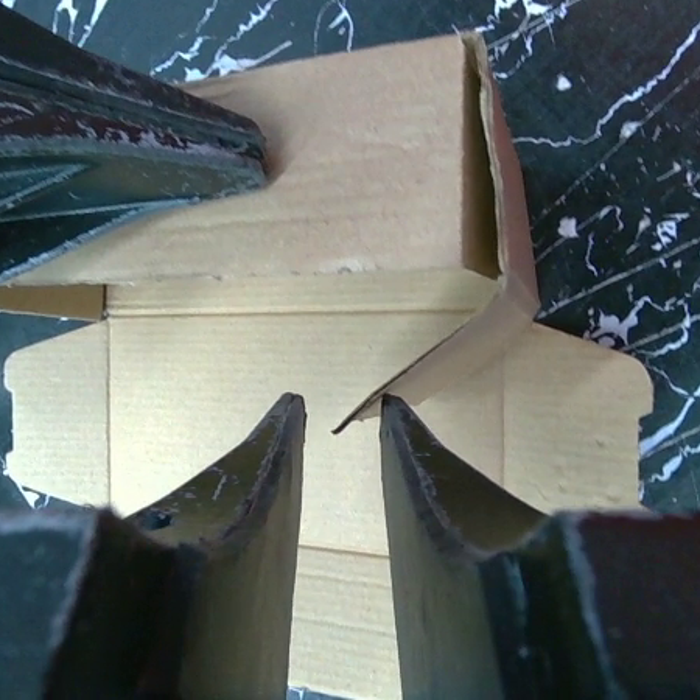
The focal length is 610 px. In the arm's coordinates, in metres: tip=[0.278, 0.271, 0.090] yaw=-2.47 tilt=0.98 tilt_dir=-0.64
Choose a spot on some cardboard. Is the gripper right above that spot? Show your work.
Cardboard: pixel (381, 257)
Where the gripper would land: (421, 398)
Gap right in the picture: about 0.015 m (measured in the arm's xy plane; from this camera angle, the point appears left of the landing spot)
Gap up in the picture: about 0.034 m
Picture right, in the arm's axes = (cos(yaw), sin(yaw)) = (cos(-2.47), sin(-2.47)) = (-0.783, -0.622)
Picture up, in the arm's axes = (-sin(yaw), cos(yaw)) = (0.622, -0.783)
Move = gap right * picture right + gap up * picture up = 0.015 * (-0.783, -0.622) + 0.034 * (0.622, -0.783) = (0.009, -0.036) m
Target = tip + move = (0.278, 0.271) + (0.009, -0.036) = (0.287, 0.235) m
Distance to move = sqrt(0.009^2 + (-0.036)^2) = 0.037 m
Lined up (within 0.02 m)? 0.037 >= 0.02, so no
